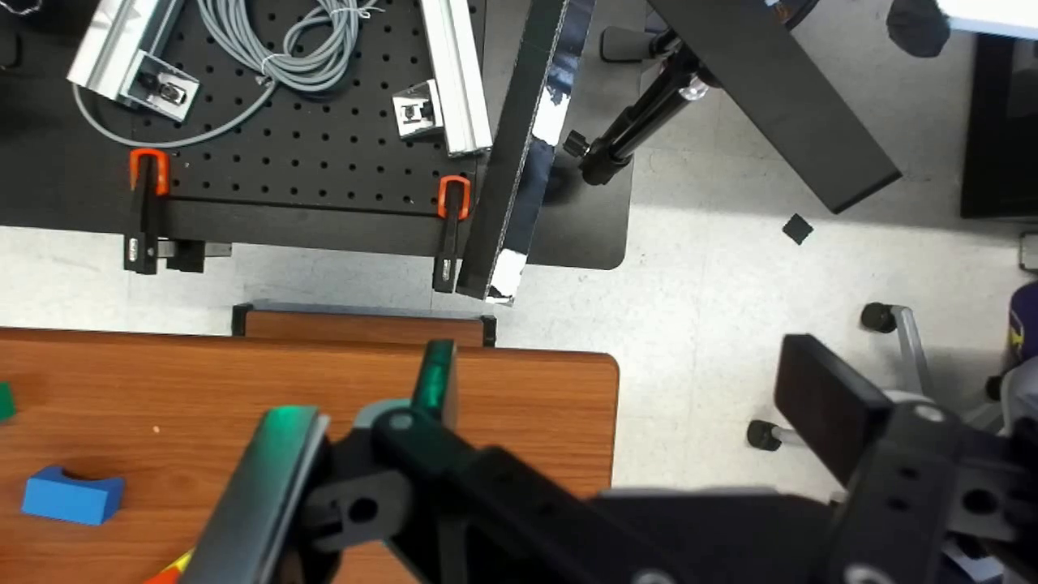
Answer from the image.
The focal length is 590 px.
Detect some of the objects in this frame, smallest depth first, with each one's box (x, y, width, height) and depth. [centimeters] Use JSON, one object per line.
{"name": "blue toy block", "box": [22, 466, 103, 60], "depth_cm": 48.0}
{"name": "coiled gray cable", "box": [72, 0, 308, 148], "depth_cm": 50.9}
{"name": "orange and black clamp", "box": [123, 148, 46, 127], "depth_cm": 51.3}
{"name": "black perforated board", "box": [0, 0, 645, 269], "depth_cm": 51.9}
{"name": "black perforated board", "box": [133, 0, 344, 215], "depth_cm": 53.8}
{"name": "orange and black clamp", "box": [432, 175, 39, 119], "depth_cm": 54.7}
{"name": "office chair", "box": [746, 303, 258, 148], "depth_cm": 135.0}
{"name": "black square piece", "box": [783, 214, 30, 31], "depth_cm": 135.6}

